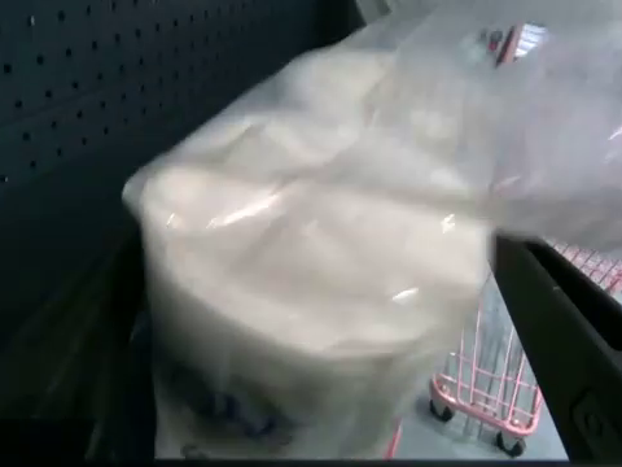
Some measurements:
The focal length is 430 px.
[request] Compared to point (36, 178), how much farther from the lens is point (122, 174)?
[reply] Close to 4.8 cm.
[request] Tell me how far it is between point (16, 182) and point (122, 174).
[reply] Approximately 8.2 cm.
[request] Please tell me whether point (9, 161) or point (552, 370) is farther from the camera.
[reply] Point (9, 161) is further.
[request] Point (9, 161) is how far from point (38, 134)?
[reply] I'd say 2.9 cm.
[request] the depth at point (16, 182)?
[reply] The camera is 29.4 cm from point (16, 182).
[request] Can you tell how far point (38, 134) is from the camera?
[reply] 30.0 cm.
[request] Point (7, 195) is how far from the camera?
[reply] The camera is 29.0 cm from point (7, 195).
